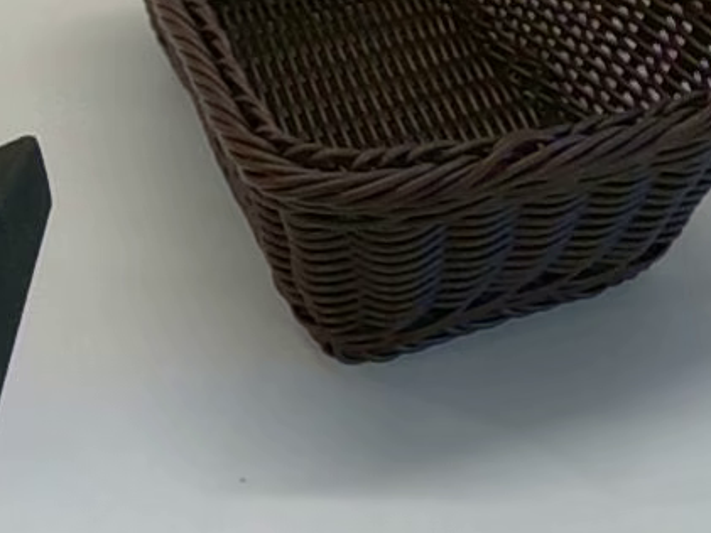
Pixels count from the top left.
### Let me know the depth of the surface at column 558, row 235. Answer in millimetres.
328 mm, roughly.

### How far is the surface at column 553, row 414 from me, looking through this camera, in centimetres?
About 33.5 cm.

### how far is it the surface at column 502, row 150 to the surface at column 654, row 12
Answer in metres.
Around 0.138 m, point to point.

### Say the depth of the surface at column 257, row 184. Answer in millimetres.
That's 293 mm.

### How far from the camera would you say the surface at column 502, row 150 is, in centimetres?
Close to 29.5 cm.

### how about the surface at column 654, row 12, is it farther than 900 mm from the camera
No

